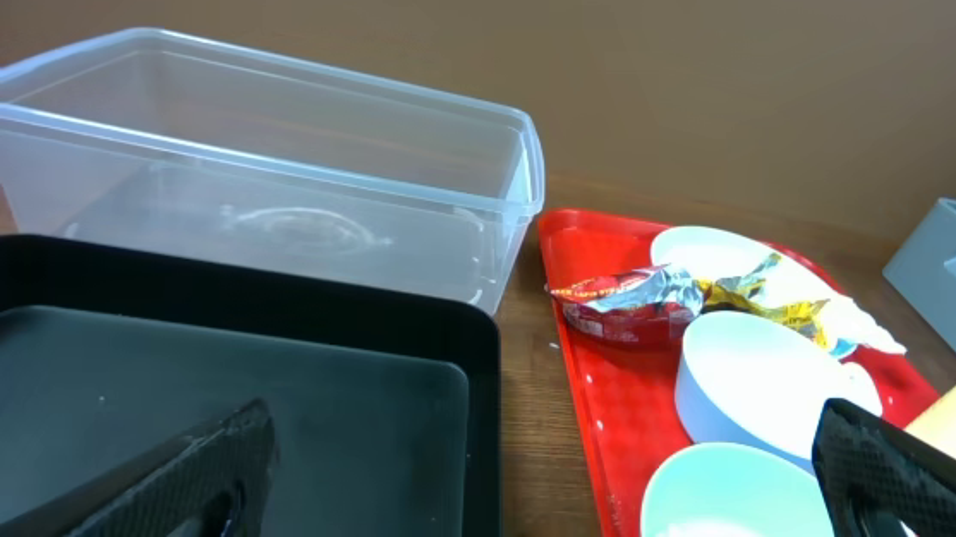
The remaining forward travel before the fingers are even with the black tray at (150, 338) is 16.6 centimetres.
The remaining forward travel before the fingers are even with the bowl at (726, 491) is 11.9 centimetres.
In the plane at right angles to the fingers, the tool must move to align with the bowl at (726, 491) by 8.8 centimetres to the right and 16.5 centimetres down.
With the gripper as reference, the black tray at (150, 338) sits to the left.
